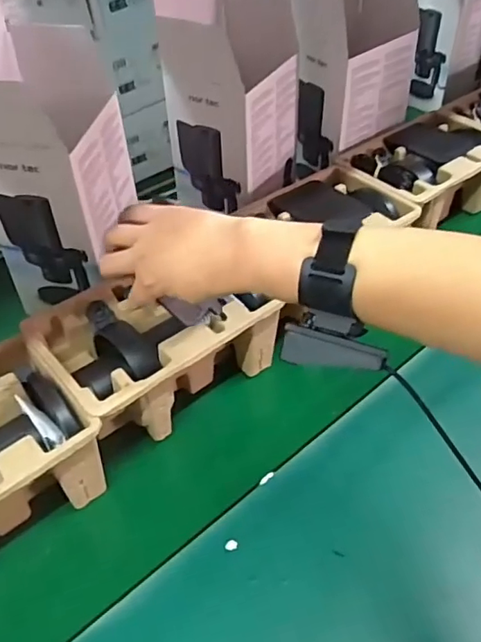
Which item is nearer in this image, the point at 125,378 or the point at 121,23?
the point at 125,378

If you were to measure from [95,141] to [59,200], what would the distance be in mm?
74

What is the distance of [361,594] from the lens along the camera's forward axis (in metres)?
0.461

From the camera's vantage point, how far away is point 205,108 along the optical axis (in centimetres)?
64.6

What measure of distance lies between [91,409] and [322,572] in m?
0.238

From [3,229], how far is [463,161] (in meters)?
0.582

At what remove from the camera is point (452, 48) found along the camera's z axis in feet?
3.214

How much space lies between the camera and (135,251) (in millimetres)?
415

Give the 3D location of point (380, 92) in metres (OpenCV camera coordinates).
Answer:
(0.196, -0.322, 0.752)

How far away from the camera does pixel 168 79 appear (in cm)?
64.6

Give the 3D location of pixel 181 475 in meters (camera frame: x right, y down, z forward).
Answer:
(-0.064, 0.166, 0.596)

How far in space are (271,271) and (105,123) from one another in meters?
0.341

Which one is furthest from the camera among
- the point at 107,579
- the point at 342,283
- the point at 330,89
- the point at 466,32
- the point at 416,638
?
the point at 466,32

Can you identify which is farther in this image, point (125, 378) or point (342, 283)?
point (125, 378)

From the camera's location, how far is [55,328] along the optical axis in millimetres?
538

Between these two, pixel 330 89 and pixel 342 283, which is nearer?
pixel 342 283

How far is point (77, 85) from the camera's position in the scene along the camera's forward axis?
2.118 feet

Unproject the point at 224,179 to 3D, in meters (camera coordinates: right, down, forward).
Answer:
(-0.021, -0.184, 0.698)

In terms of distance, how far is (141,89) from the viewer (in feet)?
2.635

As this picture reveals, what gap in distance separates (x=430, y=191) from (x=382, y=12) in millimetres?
308

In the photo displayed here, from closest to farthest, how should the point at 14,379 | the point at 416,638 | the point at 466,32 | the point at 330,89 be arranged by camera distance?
the point at 416,638 → the point at 14,379 → the point at 330,89 → the point at 466,32

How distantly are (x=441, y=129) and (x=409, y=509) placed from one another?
1.834ft

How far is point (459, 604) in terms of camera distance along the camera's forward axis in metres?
0.445
